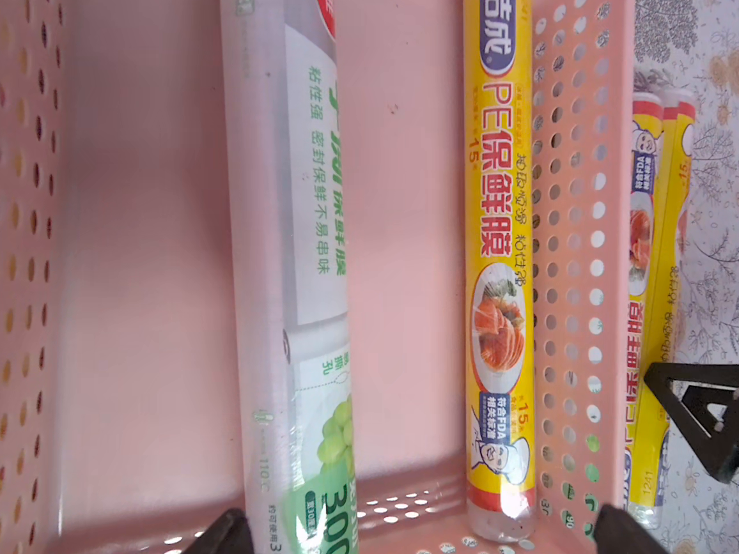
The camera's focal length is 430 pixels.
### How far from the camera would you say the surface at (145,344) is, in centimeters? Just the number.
20.2

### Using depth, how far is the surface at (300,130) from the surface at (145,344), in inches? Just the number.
4.3

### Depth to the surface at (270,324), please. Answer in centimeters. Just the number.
18.2

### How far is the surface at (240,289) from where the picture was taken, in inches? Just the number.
7.4

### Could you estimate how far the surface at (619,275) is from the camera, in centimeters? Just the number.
20.5

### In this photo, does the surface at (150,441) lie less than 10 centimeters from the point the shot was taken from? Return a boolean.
False

